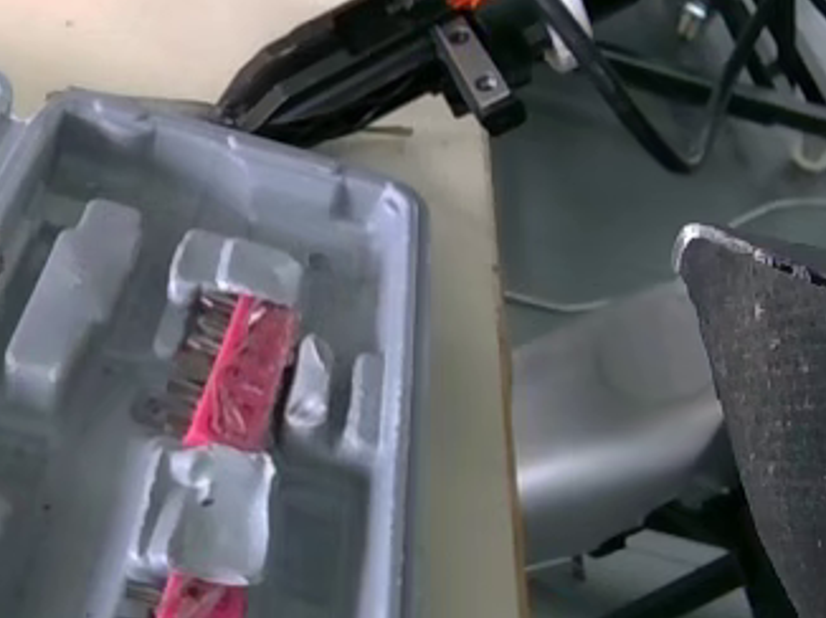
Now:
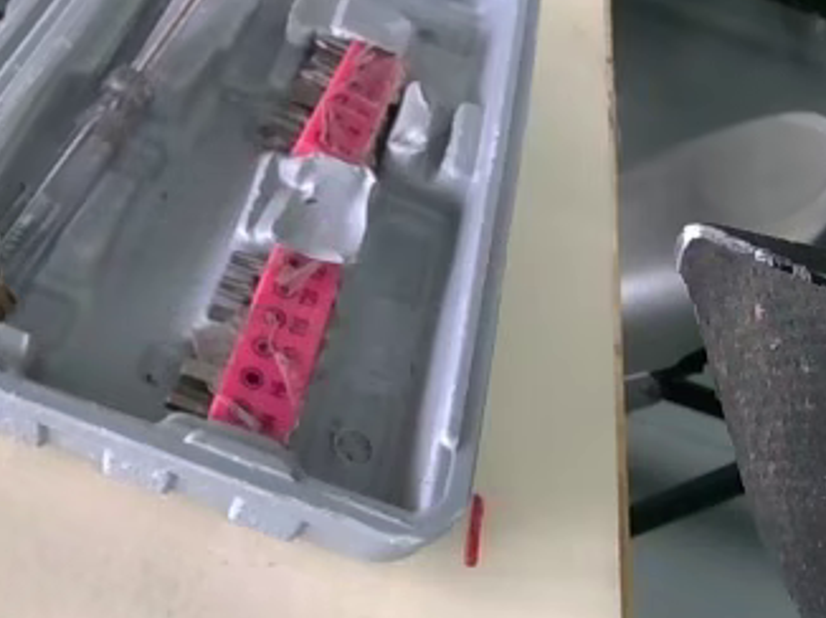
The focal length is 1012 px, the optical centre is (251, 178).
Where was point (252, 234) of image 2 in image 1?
[145, 557]
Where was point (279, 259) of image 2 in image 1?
[177, 590]
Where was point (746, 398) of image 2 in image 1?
on the gripper
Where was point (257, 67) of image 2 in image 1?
[139, 330]
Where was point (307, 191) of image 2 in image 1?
[203, 489]
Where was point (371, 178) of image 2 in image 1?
[270, 466]
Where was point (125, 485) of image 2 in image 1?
out of view
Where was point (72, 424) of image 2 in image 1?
out of view
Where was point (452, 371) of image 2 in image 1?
out of view
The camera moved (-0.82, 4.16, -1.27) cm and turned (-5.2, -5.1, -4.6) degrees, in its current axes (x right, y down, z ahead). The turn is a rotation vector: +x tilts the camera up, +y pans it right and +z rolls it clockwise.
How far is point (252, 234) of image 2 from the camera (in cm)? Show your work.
Same point in image 1: (145, 557)
Lens distortion: small
With the camera's turn undone = (145, 557) rotated by (5.2, 5.1, 4.6) degrees = (212, 448)
Shift in y = 448 - 234 = 214 px
Pixels from centre = 448 - 178 = 270 px
Depth = (focal length · move down - pixels from centre · move ahead) / shift = (1012 · 4.16 - 270 · (-1.27)) / 214 = (4209.92 - (-342.9)) / 214 = 4552.82 / 214 = 21.3 cm
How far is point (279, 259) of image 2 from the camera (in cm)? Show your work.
Same point in image 1: (177, 590)
Lens distortion: small
With the camera's turn undone = (177, 590) rotated by (5.2, 5.1, 4.6) degrees = (240, 482)
Shift in y = 482 - 259 = 223 px
Pixels from centre = 482 - 178 = 304 px
Depth = (focal length · move down - pixels from centre · move ahead) / shift = (1012 · 4.16 - 304 · (-1.27)) / 223 = (4209.92 - (-386.08)) / 223 = 4596 / 223 = 20.6 cm
